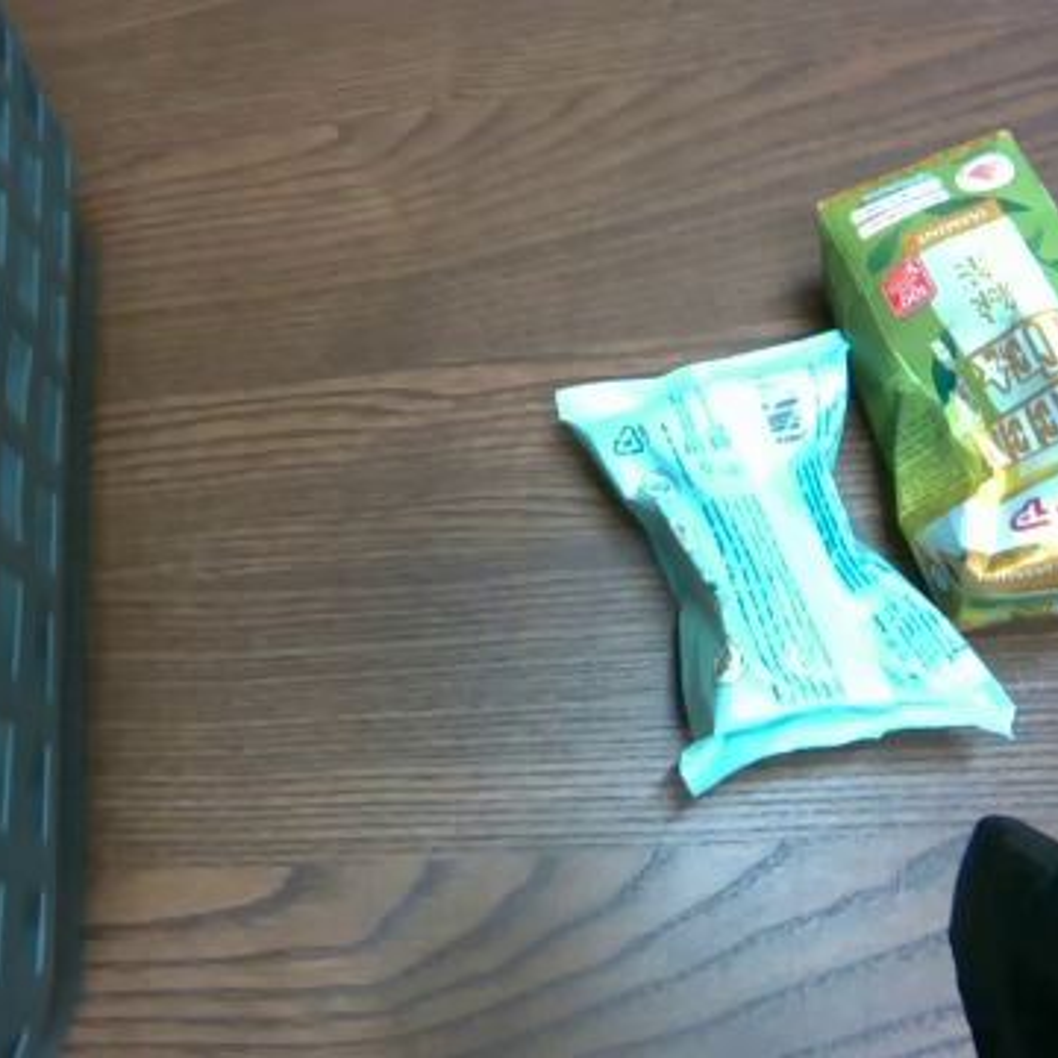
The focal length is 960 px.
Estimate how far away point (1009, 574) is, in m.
0.23
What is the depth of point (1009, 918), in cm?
7.8
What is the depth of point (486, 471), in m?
0.31
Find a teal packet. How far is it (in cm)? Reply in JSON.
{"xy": [827, 662], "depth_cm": 23.7}
